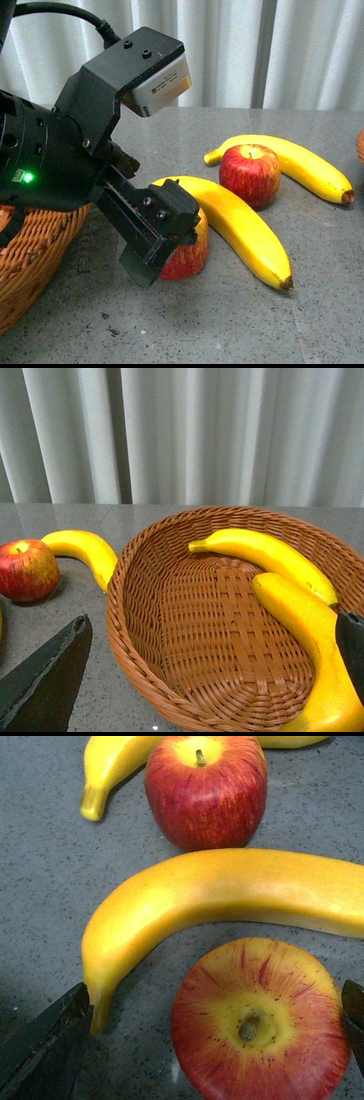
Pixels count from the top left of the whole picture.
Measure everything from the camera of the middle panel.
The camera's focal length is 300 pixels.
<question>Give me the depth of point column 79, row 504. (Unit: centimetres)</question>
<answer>64.3</answer>
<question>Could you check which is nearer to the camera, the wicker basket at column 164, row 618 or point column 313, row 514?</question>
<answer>wicker basket at column 164, row 618</answer>
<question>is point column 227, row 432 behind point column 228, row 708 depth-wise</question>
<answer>Yep</answer>
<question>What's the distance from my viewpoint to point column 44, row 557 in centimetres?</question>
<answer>35.1</answer>
